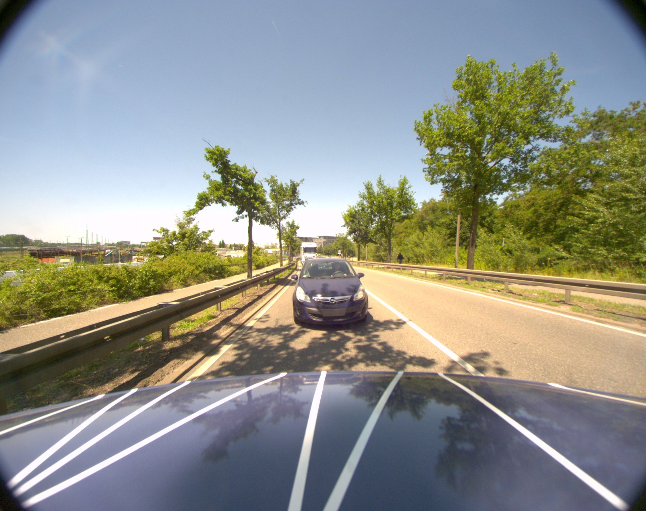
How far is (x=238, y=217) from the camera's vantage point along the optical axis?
1040 centimetres

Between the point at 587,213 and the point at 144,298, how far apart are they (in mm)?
20576

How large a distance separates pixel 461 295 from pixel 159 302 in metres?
11.0

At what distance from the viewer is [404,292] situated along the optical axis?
9.62 meters

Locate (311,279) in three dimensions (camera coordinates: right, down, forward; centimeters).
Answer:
(-39, 65, 689)

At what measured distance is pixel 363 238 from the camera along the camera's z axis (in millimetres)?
35207

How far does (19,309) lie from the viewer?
16.5ft

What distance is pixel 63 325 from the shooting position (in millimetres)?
5215

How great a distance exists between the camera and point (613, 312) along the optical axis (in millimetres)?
5749

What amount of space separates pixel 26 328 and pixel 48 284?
1.35m

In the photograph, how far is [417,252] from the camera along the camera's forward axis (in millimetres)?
31692

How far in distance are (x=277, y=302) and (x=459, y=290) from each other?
24.6ft

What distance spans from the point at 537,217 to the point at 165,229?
31441 millimetres

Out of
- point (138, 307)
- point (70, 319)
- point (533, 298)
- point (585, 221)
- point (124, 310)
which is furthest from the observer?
point (585, 221)

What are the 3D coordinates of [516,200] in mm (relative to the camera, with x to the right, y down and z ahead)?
(19284, -5720, 22771)

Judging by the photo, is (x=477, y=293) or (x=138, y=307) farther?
(x=477, y=293)

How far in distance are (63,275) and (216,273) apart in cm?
788

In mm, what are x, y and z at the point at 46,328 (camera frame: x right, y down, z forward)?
(-6141, 1543, 5008)

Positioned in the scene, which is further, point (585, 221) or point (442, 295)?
point (585, 221)

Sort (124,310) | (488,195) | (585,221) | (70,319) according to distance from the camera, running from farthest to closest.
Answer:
1. (585,221)
2. (488,195)
3. (124,310)
4. (70,319)

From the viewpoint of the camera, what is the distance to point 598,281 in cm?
1107

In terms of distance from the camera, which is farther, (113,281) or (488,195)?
(488,195)

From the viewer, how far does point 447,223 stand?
1325 inches
